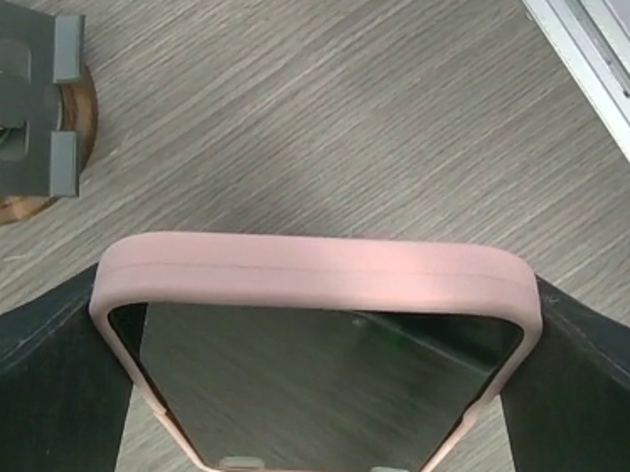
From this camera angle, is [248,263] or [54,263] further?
[54,263]

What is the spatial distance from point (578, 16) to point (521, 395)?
254 millimetres

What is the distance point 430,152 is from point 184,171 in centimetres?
10.5

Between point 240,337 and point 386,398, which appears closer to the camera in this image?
point 240,337

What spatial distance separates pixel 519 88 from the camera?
0.280 metres

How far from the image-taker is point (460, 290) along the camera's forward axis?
0.332 ft

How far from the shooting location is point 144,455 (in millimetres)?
285

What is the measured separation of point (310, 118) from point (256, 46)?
0.127ft

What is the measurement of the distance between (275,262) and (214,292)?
1.0 centimetres

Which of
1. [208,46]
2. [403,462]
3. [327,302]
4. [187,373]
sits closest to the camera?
[327,302]

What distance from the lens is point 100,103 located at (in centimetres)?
27.7

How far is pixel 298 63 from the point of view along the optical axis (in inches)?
10.96

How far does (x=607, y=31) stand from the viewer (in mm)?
314

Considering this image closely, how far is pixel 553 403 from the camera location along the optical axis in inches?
4.13

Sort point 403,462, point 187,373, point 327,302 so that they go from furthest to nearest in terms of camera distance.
point 403,462, point 187,373, point 327,302

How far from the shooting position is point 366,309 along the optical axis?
10.2 cm

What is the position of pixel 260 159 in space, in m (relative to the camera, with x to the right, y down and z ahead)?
(-0.023, -0.033, 0.280)

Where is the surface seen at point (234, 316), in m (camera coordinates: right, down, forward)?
(-0.013, 0.013, 0.107)

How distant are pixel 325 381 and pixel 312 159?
0.162 metres

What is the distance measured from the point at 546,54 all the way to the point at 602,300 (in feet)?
0.359

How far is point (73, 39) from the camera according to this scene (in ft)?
0.785

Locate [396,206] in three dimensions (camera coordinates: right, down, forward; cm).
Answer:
(3.5, -1.3, 28.2)
